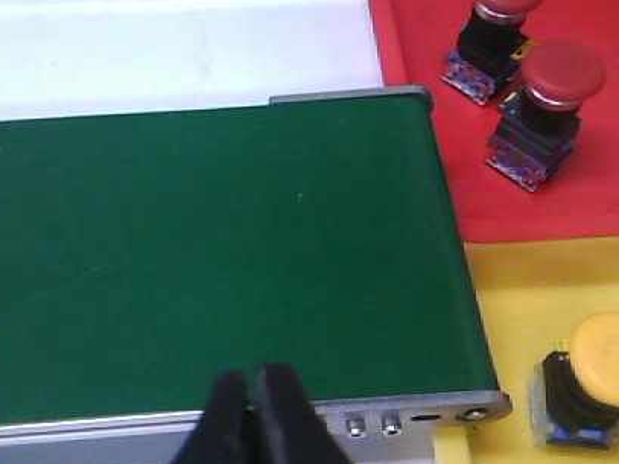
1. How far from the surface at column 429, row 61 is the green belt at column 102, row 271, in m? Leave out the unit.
0.259
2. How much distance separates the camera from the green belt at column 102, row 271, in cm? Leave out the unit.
30.9
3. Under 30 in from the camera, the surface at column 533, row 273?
Yep.
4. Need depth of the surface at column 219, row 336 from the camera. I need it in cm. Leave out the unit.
29.7
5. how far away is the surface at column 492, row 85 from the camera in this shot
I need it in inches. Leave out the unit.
17.2
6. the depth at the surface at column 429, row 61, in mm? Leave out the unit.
471
